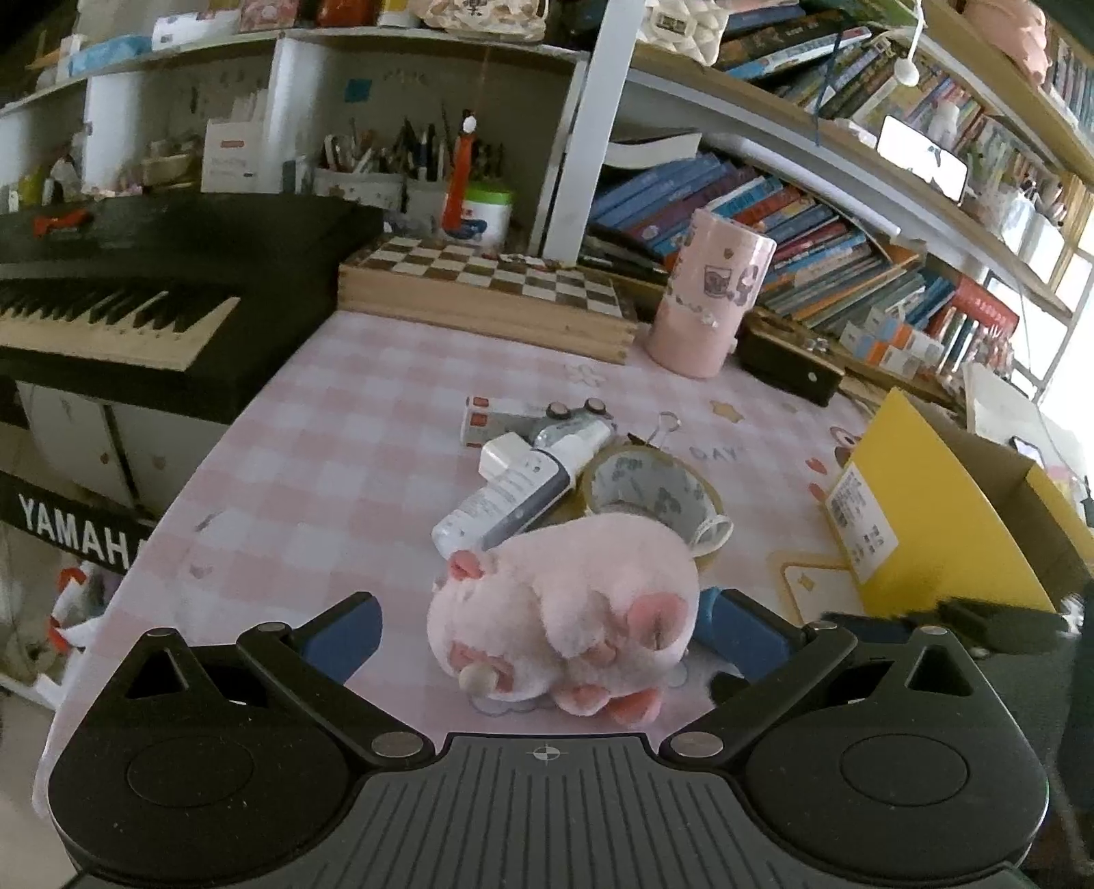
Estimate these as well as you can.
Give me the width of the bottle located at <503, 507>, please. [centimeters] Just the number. 2.8
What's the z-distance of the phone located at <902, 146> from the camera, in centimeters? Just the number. 47.1
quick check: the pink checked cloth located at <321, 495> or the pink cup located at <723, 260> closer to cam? pink checked cloth
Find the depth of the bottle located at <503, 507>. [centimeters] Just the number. 24.3
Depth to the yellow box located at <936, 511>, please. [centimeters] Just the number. 25.4
